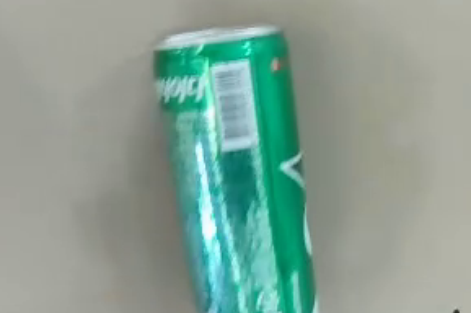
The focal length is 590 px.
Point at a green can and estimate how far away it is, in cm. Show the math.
Position in the image: (233, 198)
Edges: (179, 206), (305, 189)
Size in pixels = √((305 − 179)² + (206 − 189)²) = 127 px
Real size ≈ 4.7 cm
Depth = focal length × real size ÷ size in pixels = 590 × 4.7 ÷ 127 = 21.8 cm
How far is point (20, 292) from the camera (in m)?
0.266
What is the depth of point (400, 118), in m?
0.261
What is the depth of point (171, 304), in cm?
27.4
